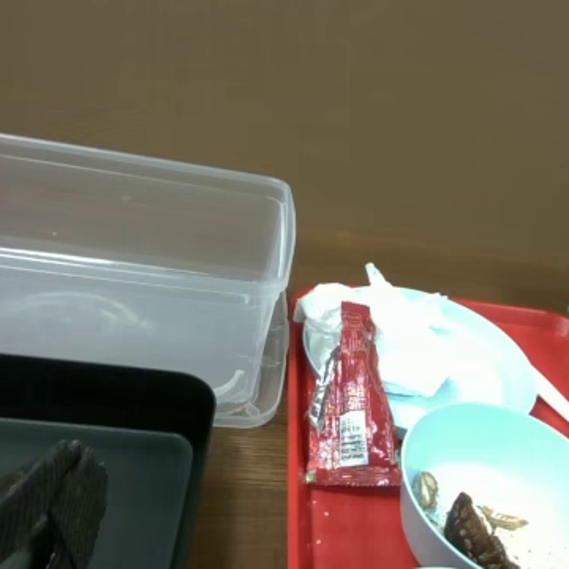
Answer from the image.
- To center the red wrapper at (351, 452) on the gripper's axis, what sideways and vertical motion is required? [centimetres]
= 0.1 right / 14.6 down
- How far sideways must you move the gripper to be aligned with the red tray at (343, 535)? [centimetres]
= 0.3 left
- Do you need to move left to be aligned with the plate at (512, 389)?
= No
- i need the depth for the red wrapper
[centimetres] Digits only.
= 29.9
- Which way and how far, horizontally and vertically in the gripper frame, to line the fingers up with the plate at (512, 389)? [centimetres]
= 12.7 right / 17.7 down
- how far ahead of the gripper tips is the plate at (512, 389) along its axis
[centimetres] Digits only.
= 25.4
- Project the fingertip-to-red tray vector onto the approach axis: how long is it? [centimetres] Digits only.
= 11.7
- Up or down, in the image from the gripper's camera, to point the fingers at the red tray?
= down
